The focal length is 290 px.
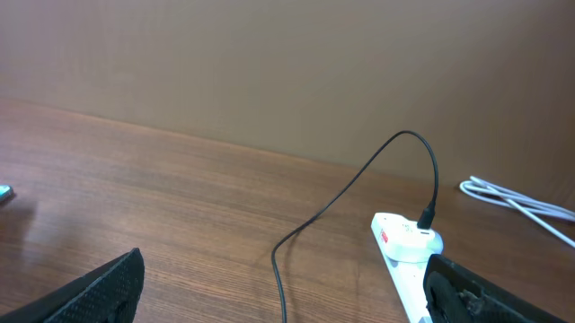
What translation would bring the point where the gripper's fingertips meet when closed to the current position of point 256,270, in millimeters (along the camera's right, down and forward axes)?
(-32, 90, 236)

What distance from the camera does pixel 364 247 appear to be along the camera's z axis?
15.53 inches

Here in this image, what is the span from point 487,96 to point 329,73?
29.6 cm

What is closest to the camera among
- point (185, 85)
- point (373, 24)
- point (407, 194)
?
point (373, 24)

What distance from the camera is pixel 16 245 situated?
310 millimetres

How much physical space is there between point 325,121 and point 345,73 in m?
0.103

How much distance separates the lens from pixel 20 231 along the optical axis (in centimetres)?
32.7

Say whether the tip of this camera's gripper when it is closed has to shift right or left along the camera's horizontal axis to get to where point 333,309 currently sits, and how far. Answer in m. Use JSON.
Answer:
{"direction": "right", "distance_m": 0.050}

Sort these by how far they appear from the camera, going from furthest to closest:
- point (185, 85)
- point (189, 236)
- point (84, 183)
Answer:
1. point (185, 85)
2. point (84, 183)
3. point (189, 236)

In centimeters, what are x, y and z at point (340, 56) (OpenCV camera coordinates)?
(10.4, -19.6, 54.6)

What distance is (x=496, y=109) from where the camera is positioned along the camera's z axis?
545 mm

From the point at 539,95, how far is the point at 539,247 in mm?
271

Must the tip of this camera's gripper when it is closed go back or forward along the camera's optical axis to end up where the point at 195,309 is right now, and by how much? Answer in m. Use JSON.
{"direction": "forward", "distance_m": 0.181}

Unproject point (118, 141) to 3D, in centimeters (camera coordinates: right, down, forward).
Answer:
(-32.8, -3.8, 57.0)

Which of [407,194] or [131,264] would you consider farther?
[407,194]

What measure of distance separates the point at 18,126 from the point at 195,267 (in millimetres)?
517

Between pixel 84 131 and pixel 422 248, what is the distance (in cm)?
64.1

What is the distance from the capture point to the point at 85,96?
65.2 cm

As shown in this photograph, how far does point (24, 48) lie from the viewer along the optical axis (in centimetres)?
62.7

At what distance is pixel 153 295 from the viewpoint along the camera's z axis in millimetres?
282

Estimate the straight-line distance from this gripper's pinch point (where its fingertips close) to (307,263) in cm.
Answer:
27.4

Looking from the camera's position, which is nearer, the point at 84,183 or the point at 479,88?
the point at 84,183

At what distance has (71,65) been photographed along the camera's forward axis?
2.062 feet

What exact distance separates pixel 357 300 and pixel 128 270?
28.5 cm

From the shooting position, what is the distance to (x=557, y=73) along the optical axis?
1.660 feet

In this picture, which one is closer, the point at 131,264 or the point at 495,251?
the point at 131,264

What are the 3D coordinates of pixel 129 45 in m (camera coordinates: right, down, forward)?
(-0.318, -0.236, 0.592)
